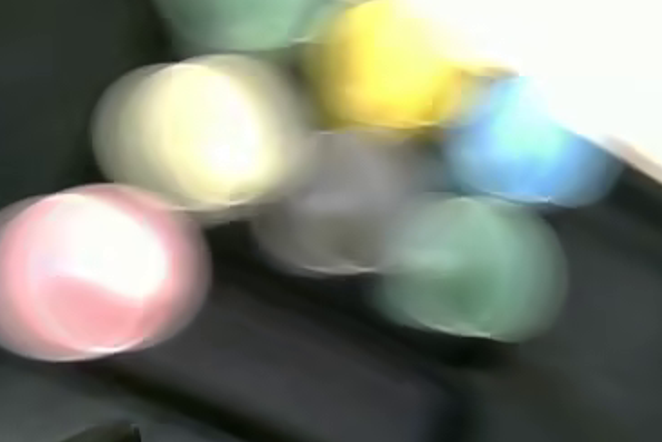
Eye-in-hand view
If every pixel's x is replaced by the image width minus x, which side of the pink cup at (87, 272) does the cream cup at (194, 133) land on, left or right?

left

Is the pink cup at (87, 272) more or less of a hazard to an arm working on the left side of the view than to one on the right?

more

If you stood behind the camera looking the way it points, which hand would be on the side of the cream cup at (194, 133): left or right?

left

